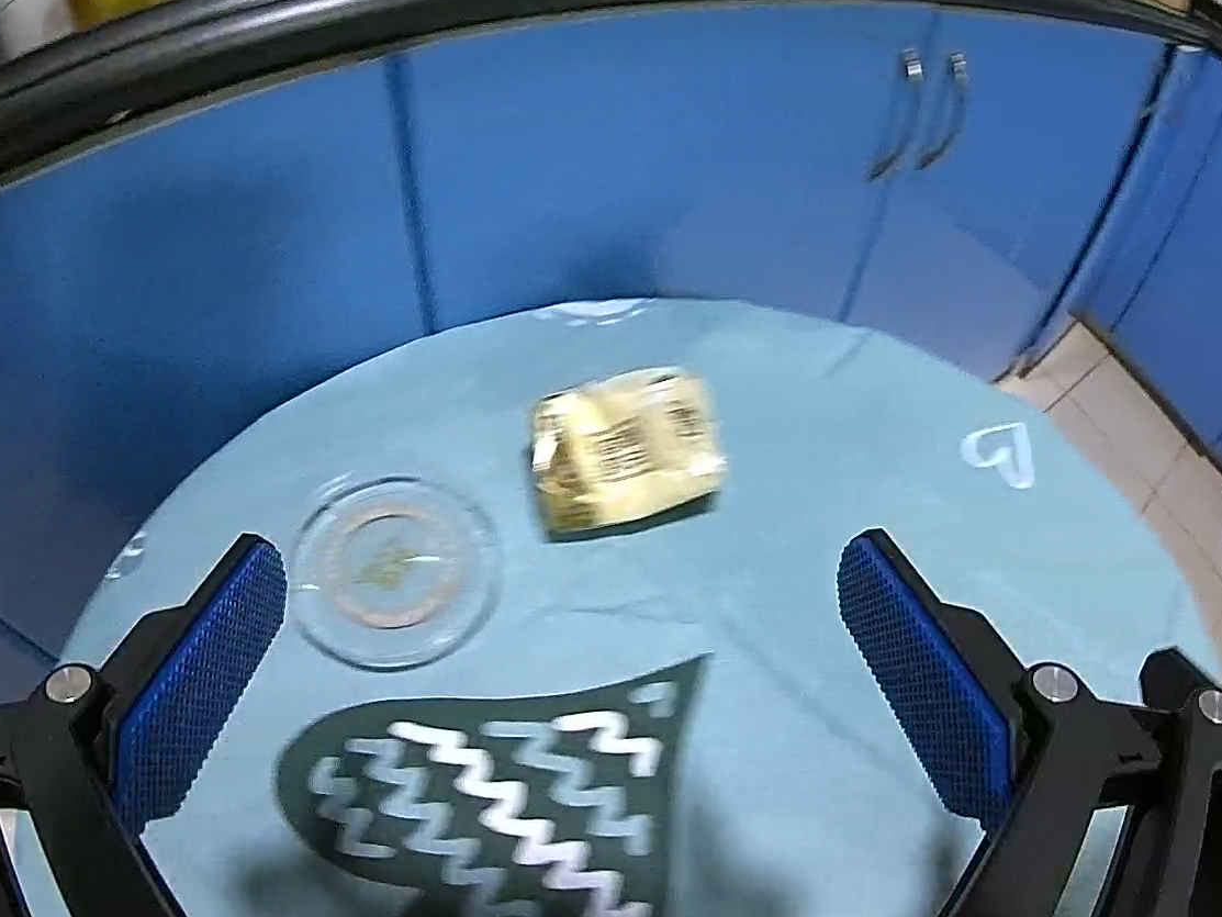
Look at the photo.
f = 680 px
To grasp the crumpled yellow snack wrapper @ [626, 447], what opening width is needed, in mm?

approximately 74 mm

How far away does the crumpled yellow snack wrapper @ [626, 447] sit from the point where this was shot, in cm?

approximately 26.7 cm

